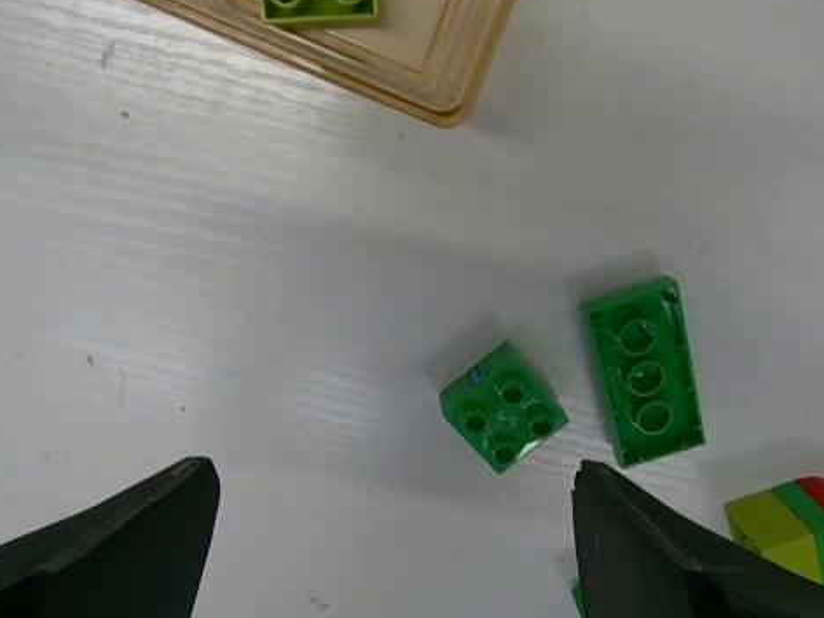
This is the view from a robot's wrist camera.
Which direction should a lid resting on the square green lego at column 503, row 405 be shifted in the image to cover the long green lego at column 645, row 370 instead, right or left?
right
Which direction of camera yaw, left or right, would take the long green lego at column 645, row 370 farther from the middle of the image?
left
